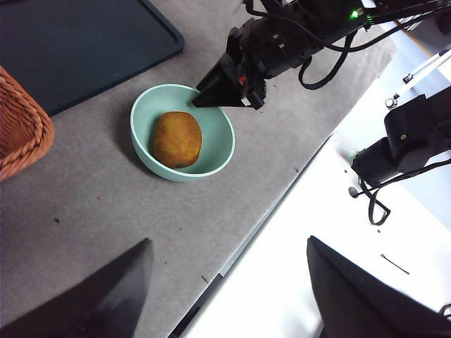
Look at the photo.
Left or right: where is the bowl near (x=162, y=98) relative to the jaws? I'd say left.
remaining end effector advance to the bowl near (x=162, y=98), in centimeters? 28.0 centimeters forward.
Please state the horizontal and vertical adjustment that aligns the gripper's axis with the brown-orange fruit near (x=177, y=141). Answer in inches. Shift 2.4 inches left and 0.9 inches down.
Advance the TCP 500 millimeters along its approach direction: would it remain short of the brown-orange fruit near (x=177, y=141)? no
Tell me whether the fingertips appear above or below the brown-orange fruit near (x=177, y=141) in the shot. In the shot, the fingertips are below the brown-orange fruit near (x=177, y=141).
